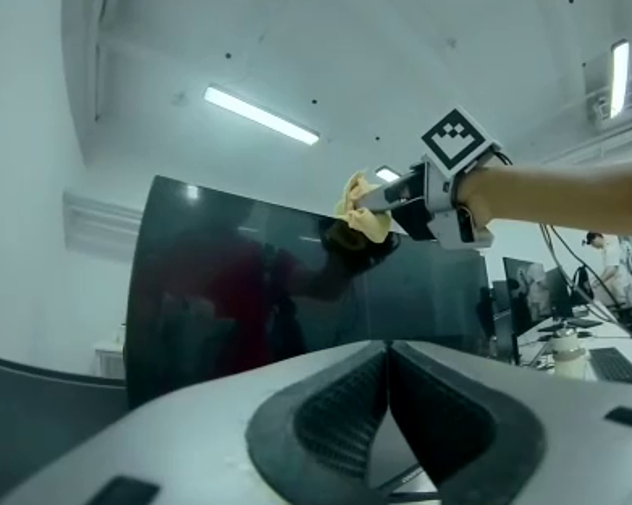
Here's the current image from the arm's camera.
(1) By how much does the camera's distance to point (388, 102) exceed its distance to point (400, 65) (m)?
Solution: 0.51 meters
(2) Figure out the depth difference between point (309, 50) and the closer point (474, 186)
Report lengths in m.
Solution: 1.78 meters
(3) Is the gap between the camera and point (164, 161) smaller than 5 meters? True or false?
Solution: True
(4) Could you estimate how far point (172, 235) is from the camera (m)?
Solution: 0.22 meters
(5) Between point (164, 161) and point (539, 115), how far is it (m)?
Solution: 5.27 meters
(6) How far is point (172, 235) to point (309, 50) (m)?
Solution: 2.64 meters
